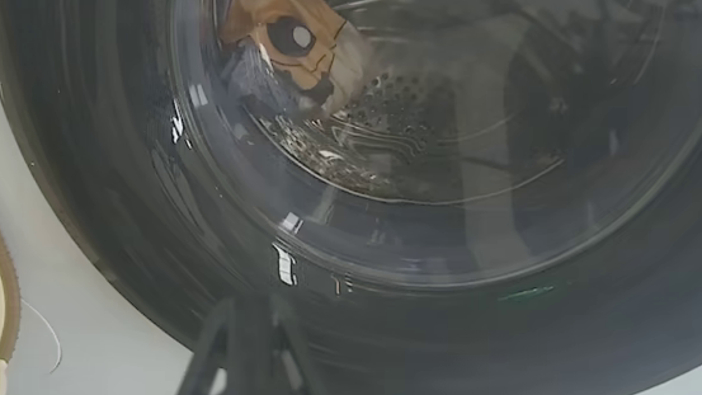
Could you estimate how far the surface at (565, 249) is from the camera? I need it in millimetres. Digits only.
369
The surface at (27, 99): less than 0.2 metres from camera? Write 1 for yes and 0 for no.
0
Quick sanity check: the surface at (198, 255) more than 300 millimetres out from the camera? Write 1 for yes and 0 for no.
1
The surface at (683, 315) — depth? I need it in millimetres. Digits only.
357
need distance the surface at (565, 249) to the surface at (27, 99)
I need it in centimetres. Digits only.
31.6
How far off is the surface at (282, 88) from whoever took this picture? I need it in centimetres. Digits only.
42.1
